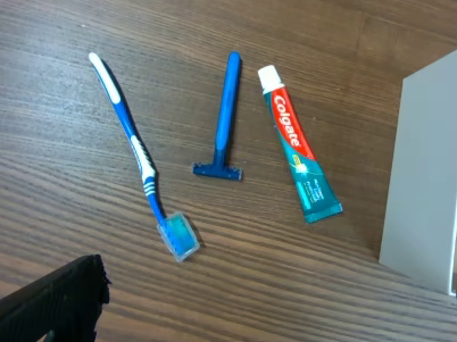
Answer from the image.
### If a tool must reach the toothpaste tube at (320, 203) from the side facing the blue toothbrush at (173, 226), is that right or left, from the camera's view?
left

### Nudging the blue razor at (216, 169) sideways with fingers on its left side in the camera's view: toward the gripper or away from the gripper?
toward the gripper

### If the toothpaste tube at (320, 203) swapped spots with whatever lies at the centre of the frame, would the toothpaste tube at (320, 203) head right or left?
left

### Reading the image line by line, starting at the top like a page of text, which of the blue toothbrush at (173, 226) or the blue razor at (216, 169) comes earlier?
the blue razor

